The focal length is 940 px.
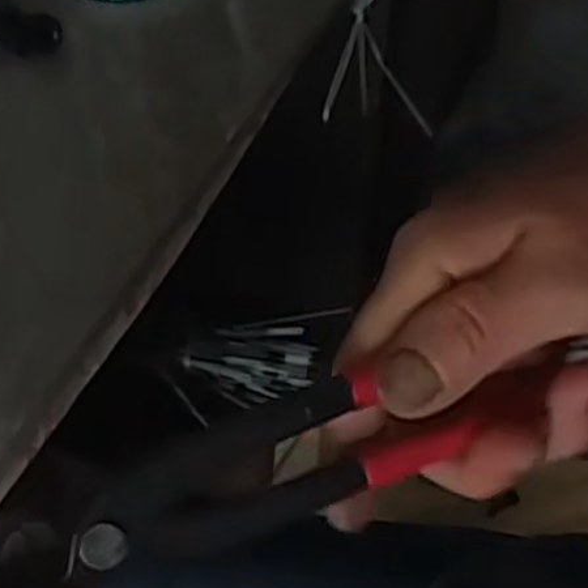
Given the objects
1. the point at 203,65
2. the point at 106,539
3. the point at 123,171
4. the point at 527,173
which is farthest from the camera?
the point at 527,173

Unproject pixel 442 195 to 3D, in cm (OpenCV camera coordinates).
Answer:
(16.8, -11.0, 111.6)

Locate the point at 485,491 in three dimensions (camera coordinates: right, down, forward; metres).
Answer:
(0.055, 0.057, 0.271)

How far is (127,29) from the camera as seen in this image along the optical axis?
505 mm

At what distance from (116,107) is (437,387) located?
27.2 centimetres

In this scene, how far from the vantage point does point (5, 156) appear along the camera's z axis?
43.5 centimetres

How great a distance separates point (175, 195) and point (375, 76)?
0.55 metres

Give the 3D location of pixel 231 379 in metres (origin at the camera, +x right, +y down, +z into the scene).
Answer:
(-0.084, 0.116, 1.257)

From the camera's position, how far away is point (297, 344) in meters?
1.24

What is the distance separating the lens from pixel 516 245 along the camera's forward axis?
0.832 feet

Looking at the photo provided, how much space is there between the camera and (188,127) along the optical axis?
1.447 feet

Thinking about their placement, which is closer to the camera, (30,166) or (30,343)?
(30,343)

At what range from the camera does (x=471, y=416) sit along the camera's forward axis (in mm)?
271

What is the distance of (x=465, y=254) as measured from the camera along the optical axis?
0.843 ft

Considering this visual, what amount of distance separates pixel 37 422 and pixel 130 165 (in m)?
0.13

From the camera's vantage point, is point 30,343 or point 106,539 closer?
point 106,539

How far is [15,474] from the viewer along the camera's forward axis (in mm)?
349

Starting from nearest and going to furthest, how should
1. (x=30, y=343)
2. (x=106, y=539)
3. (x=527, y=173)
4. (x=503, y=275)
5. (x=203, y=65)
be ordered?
(x=106, y=539), (x=503, y=275), (x=30, y=343), (x=203, y=65), (x=527, y=173)

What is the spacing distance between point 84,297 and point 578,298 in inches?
8.26

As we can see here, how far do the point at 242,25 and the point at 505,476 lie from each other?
12.37 inches

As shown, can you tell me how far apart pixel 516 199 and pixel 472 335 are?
2.931 ft

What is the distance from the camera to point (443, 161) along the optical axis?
106.9cm

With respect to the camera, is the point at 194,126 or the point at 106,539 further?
the point at 194,126
